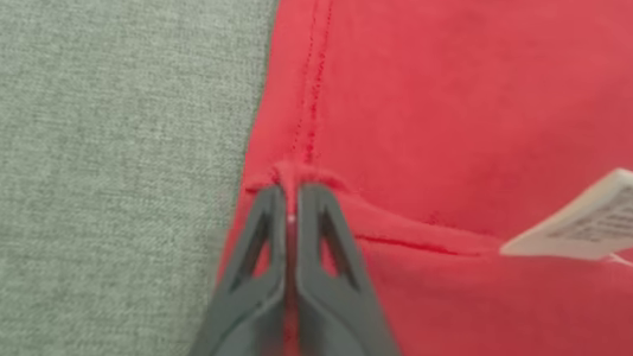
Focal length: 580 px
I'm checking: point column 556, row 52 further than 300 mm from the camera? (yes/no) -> No.
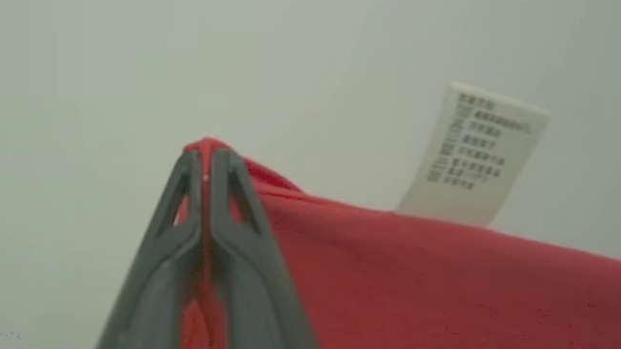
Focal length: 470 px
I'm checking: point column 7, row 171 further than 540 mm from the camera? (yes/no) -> No.
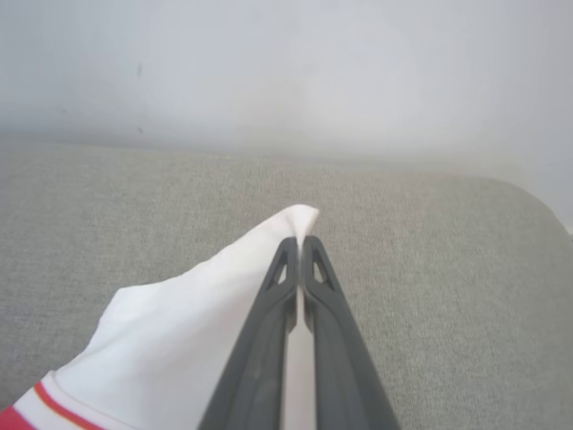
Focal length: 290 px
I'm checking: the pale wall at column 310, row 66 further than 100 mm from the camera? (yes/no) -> Yes.
